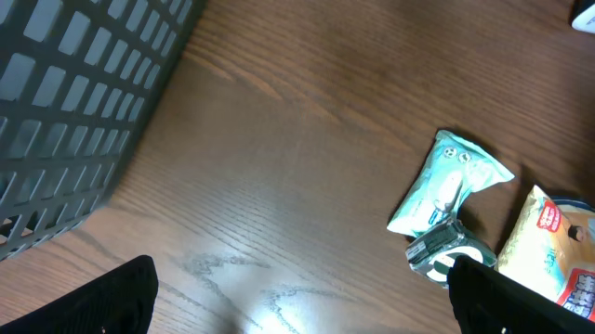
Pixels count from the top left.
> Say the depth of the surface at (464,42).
It's 33.7 centimeters away.
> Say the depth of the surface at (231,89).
It's 34.9 centimeters away.
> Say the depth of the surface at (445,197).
It's 31.1 centimeters away.
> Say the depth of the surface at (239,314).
It's 35.5 centimeters away.
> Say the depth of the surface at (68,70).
It's 19.1 centimeters away.
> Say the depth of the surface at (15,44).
It's 15.0 centimeters away.
